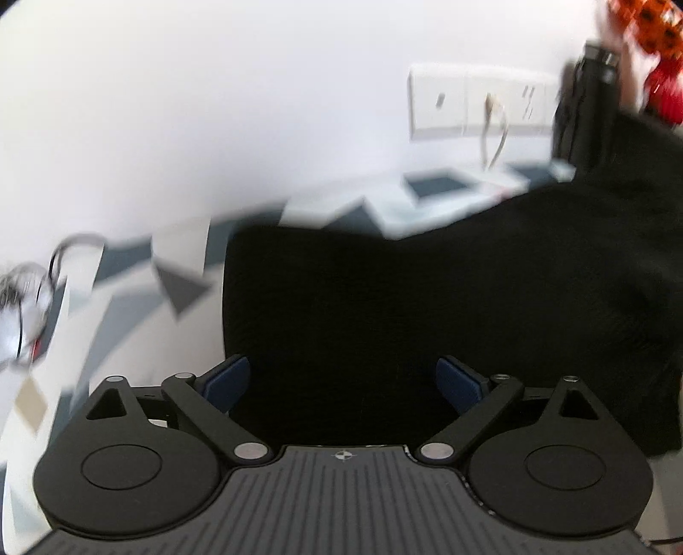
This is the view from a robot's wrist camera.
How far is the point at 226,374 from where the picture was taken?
Roughly 11.6 cm.
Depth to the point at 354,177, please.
42.6 cm, roughly.
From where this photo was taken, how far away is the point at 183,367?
It's roughly 23.6 cm from the lens.
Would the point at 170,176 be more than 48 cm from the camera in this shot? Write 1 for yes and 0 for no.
0
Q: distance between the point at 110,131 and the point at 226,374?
I'd say 37.3 cm.
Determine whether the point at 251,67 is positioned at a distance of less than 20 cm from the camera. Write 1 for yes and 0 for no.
0
